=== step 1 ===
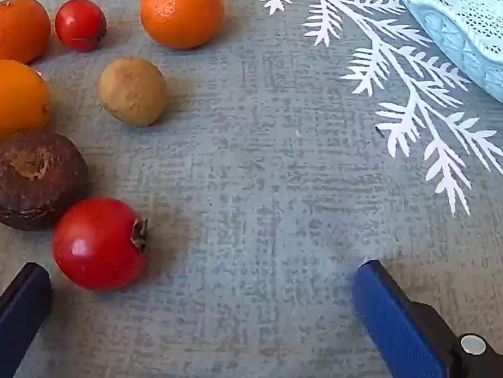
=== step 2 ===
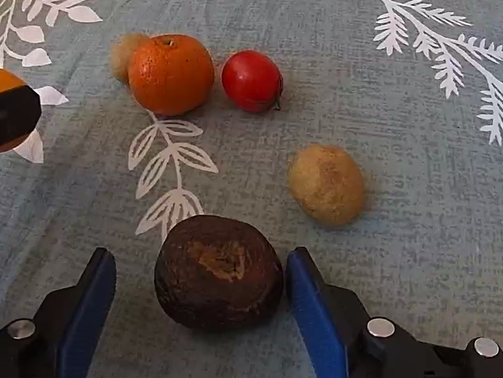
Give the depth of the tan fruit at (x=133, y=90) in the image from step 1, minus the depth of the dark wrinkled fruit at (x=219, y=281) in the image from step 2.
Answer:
0.028 meters.
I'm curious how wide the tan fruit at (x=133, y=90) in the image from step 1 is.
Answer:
0.028 meters.
